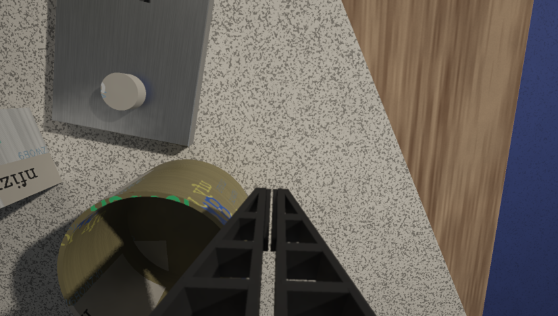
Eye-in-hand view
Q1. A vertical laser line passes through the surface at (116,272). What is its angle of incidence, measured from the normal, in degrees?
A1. 90 degrees.

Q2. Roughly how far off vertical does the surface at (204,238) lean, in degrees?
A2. 90 degrees.

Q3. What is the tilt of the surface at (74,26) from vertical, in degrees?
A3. 90 degrees.

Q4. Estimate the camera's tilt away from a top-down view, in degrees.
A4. 13 degrees.

